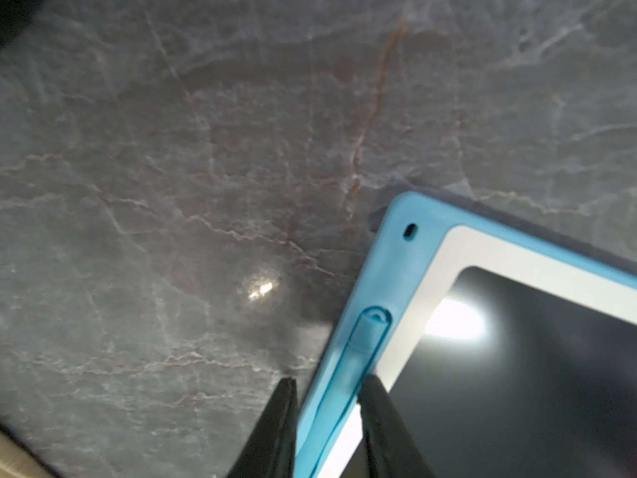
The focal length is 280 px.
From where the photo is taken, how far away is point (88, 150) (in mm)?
76

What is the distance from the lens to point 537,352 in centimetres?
8.6

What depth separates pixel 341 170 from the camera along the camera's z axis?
0.073 meters

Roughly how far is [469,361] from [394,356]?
0.077 ft

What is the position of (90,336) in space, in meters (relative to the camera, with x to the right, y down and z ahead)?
(-0.083, 0.033, 0.103)

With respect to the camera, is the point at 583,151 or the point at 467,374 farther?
the point at 467,374

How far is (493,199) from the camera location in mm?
73

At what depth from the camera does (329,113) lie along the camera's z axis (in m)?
0.068

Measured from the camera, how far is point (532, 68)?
0.202 ft

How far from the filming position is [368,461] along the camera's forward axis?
8.1 cm

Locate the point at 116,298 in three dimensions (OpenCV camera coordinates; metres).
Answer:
(-0.068, 0.019, 0.095)

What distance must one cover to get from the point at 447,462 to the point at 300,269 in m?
0.094

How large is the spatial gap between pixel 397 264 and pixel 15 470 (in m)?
0.188

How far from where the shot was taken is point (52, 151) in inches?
3.03

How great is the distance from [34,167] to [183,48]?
0.182 ft

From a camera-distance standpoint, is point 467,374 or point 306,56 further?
point 467,374

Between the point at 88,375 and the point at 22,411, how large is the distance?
0.044 metres

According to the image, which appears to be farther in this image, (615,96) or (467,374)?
(467,374)

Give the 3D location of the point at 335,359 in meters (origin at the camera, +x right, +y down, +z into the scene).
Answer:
(0.006, 0.037, 0.094)

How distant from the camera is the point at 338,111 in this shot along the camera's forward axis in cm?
6.8
